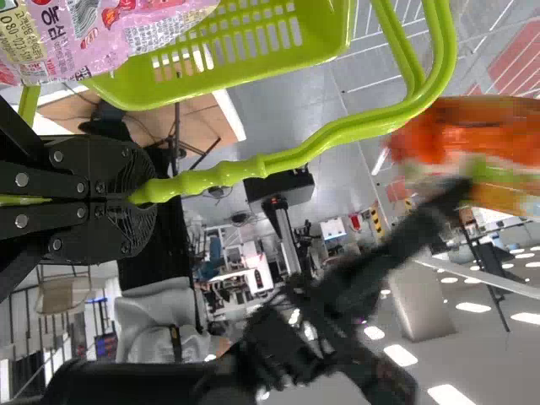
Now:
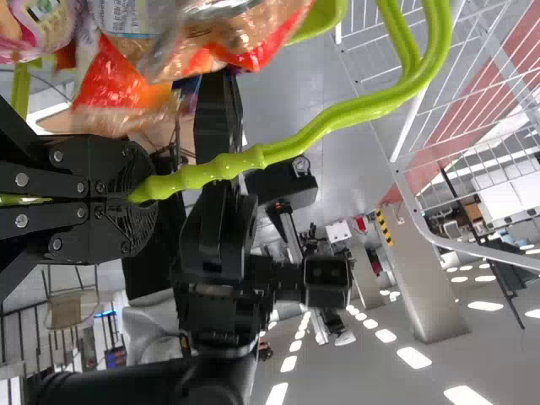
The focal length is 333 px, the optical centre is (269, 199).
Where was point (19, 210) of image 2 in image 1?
on the gripper
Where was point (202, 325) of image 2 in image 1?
moved
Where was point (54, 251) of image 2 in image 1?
on the gripper
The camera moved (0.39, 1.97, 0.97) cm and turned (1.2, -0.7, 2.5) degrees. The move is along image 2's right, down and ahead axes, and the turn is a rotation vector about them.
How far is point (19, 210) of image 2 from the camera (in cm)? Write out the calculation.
Same point in image 1: it moves with the camera, so can't triangulate
Estimated depth ≈ 10.6 cm
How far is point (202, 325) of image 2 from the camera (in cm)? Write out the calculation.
Same point in image 1: it moved, so can't triangulate
Estimated depth ≈ 29.2 cm
